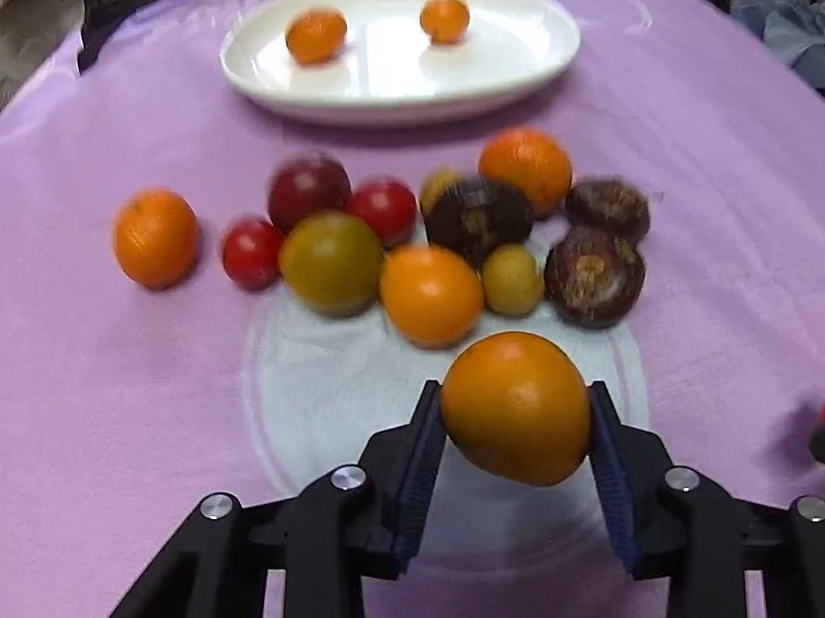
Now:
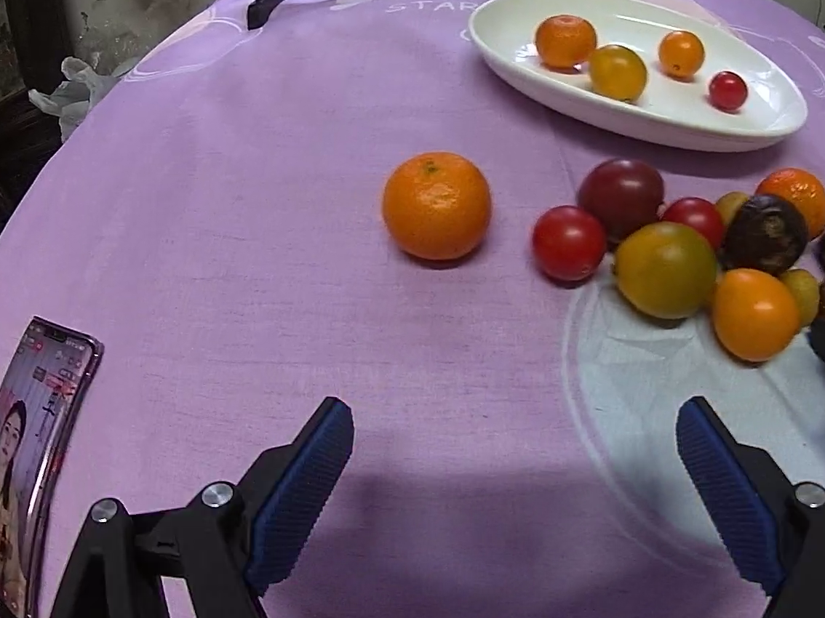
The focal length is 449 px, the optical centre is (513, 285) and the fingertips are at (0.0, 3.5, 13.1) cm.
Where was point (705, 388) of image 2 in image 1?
[378, 379]
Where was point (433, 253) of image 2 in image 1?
[149, 280]
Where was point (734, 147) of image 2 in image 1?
[473, 111]
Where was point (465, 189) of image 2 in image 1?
[164, 218]
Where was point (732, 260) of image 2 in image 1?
[431, 241]
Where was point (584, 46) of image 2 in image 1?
[331, 37]
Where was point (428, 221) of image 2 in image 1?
[136, 255]
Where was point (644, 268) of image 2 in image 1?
[295, 267]
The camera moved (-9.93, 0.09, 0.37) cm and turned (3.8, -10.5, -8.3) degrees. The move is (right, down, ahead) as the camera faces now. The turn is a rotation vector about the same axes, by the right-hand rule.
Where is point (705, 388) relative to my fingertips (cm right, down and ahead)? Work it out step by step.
In image 1: (378, 379)
Lens distortion: too large to triangulate
Depth: about 15.9 cm
Right of the camera: about 7.4 cm
Down from the camera: about 4.0 cm
From the fingertips = (right, down, depth) - fingertips = (7.4, 4.0, 15.9) - (0.0, 3.5, 13.1) = (7.4, 0.5, 2.8) cm
Between the fingers? no
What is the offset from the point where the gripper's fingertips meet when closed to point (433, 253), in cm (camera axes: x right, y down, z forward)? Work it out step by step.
In image 1: (149, 280)
Lens distortion: too large to triangulate
Depth: about 17.5 cm
Right of the camera = (x - centre x) * depth / focal length = (433 - 513) * 17.5 / 449 = -3.1 cm
Down from the camera = (y - centre y) * depth / focal length = (253 - 285) * 17.5 / 449 = -1.2 cm
From the fingertips = (right, down, depth) - fingertips = (-3.1, -1.2, 17.5) - (0.0, 3.5, 13.1) = (-3.1, -4.7, 4.4) cm
Between the fingers? no
